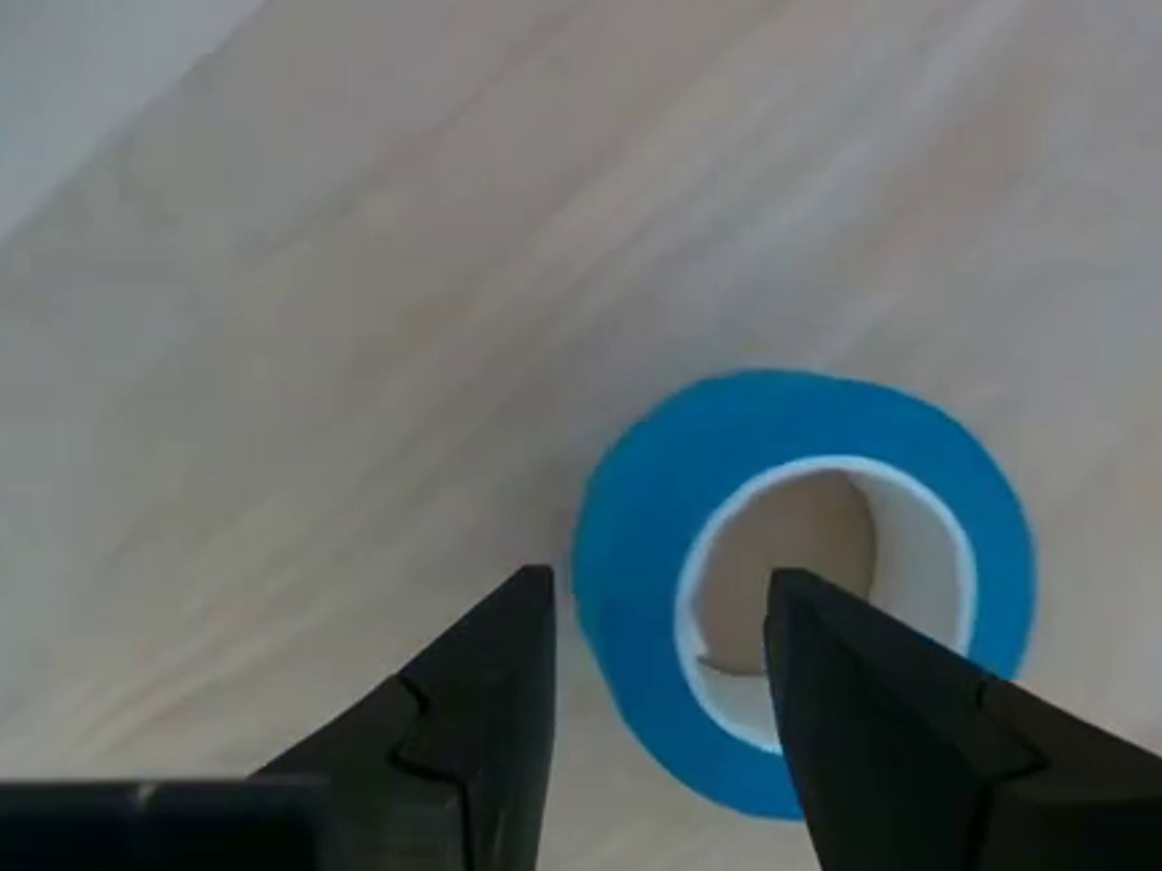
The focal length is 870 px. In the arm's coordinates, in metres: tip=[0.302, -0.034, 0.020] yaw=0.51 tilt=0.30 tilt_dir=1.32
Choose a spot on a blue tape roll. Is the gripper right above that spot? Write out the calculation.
Blue tape roll: at (743, 423)
Spot straight below the gripper: (641, 581)
Gap right in the image ≈ 0.014 m
Gap up in the image ≈ 0.021 m
Image right, in the arm's axes = (cos(yaw), sin(yaw)) = (cos(0.51), sin(0.51)) = (0.873, 0.488)
Image up, in the arm's axes = (-sin(yaw), cos(yaw)) = (-0.488, 0.873)
Move = gap right × image right + gap up × image up = 0.014 × (0.873, 0.488) + 0.021 × (-0.488, 0.873) = (0.002, 0.025) m
New position = tip + move = (0.302, -0.034) + (0.002, 0.025) = (0.304, -0.009) m
Length of the move = √(0.002² + 0.025²) = 0.025 m
Lined up (within 0.02 m)? 0.025 ≥ 0.02, so no
